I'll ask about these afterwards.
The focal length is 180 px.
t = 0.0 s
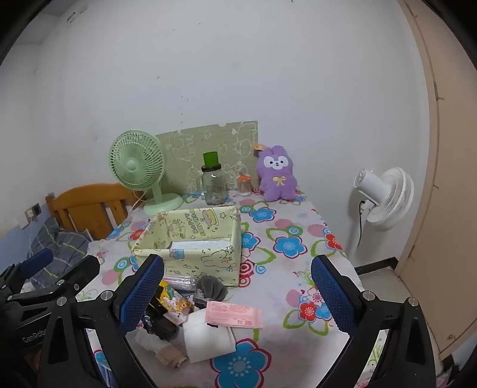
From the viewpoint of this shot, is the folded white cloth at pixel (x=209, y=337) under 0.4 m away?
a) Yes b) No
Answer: a)
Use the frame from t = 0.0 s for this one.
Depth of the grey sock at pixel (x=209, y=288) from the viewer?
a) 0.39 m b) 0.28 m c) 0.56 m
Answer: b)
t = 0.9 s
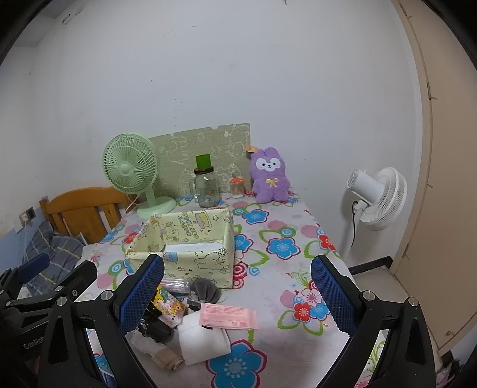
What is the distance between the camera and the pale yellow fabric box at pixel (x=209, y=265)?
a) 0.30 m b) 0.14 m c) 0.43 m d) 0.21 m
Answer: a)
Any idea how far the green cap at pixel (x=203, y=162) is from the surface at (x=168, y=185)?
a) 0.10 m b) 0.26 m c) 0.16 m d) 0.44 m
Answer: b)
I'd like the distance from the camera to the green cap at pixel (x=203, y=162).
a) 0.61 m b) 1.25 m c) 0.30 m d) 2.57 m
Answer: a)
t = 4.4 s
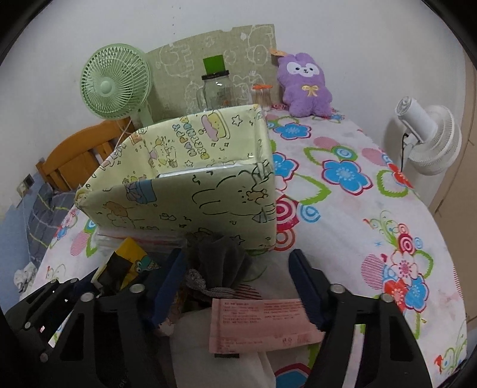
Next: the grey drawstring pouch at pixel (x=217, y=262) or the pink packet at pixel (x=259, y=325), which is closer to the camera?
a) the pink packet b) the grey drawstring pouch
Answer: a)
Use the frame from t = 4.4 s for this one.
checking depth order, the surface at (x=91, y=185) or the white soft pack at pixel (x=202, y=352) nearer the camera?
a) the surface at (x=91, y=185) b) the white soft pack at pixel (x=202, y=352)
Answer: b)
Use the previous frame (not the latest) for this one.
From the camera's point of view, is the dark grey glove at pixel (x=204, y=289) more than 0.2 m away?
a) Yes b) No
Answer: a)
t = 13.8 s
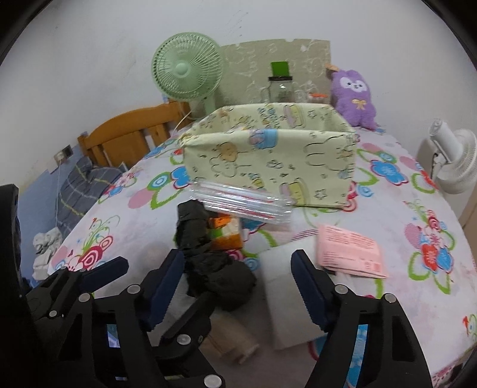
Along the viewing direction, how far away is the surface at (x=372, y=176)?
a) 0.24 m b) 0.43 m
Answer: a)
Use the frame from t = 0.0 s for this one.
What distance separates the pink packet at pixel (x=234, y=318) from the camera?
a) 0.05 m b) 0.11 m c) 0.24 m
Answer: c)
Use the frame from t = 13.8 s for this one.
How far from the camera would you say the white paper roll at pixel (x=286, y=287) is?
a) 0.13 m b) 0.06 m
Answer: a)
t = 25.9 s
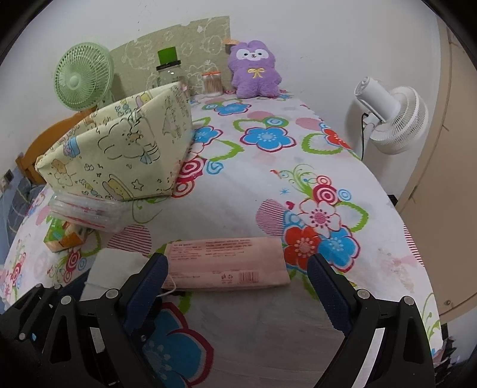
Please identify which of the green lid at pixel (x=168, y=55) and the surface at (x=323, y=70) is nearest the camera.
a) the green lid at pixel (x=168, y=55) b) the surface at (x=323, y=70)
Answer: a)
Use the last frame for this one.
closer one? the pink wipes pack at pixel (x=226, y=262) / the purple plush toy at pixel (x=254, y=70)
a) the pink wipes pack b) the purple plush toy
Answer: a)
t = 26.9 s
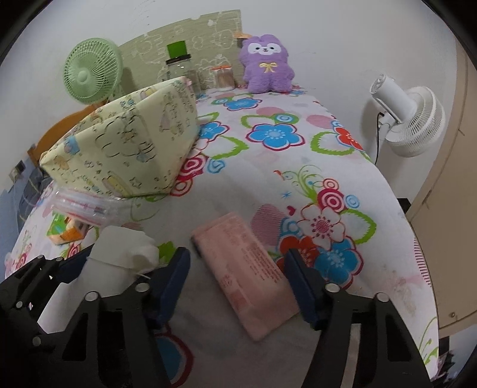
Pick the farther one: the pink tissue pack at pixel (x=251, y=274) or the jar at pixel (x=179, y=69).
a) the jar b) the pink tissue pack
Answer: a)
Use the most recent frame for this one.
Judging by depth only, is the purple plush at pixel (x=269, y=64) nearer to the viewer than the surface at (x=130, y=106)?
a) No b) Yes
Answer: a)
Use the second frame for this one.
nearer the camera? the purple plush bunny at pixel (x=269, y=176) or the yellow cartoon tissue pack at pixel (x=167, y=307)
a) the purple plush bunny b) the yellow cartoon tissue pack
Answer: b)
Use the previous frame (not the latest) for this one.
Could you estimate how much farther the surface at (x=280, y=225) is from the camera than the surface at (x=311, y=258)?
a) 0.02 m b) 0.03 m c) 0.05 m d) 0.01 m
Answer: c)
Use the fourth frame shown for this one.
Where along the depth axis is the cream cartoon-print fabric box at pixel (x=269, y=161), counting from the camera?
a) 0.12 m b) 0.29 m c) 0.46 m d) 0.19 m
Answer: d)
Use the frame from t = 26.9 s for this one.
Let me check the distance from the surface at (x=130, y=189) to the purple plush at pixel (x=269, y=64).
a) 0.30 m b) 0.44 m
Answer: b)
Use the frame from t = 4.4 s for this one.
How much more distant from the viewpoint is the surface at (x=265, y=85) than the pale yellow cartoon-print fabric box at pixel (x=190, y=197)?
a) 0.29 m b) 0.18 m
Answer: a)
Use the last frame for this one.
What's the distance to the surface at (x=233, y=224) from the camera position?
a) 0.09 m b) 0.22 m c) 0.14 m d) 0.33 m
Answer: c)
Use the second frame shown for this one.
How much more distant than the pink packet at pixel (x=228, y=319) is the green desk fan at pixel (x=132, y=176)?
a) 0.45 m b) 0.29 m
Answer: b)
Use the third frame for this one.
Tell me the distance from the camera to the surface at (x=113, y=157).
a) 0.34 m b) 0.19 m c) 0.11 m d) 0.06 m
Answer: b)
